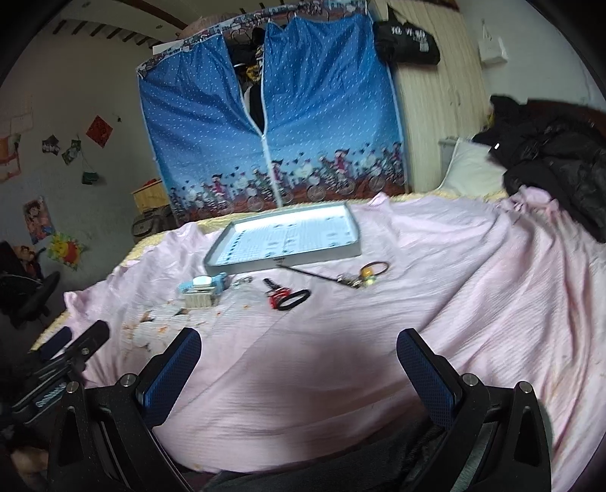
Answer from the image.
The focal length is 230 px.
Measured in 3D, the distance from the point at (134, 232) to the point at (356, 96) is 1.69 m.
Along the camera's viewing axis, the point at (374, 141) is 1.10 m out.
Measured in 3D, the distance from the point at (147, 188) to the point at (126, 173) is 1.05 m.
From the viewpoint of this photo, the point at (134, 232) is 1.38 m away.
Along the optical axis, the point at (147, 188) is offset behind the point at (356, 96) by 0.52 m.
